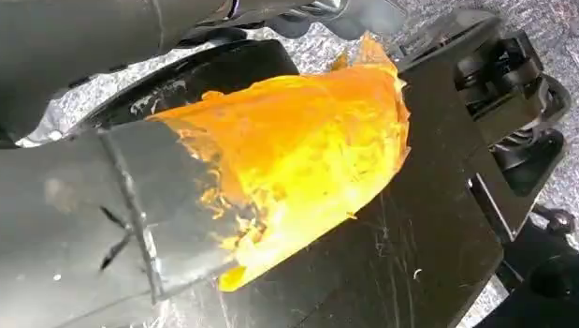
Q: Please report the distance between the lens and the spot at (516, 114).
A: 17.1 cm
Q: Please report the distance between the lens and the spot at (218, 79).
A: 12.4 cm
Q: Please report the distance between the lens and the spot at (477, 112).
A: 18.0 cm
